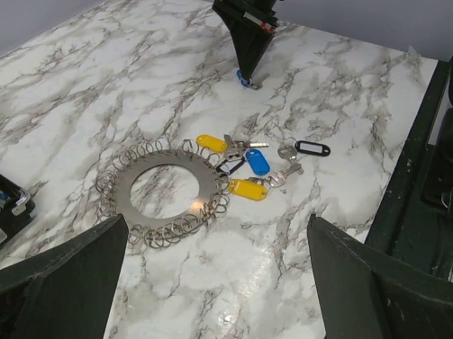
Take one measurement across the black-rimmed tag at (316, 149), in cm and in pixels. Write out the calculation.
Actual size ≈ 4.8 cm
Endpoints: (294, 145), (330, 152)
Size in pixels = sqrt((330 - 294)^2 + (152 - 145)^2) = 37 px
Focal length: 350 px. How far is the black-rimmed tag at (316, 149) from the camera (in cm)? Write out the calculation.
Distance from the camera = focal length * actual size / size in pixels = 350 * 4.8 / 37 = 45.4 cm
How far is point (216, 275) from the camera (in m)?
0.365
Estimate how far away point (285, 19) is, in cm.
77.1
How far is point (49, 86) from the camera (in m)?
0.588
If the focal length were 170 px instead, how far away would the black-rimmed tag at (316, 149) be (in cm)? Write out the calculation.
Distance from the camera = focal length * actual size / size in pixels = 170 * 4.8 / 37 = 22.1 cm
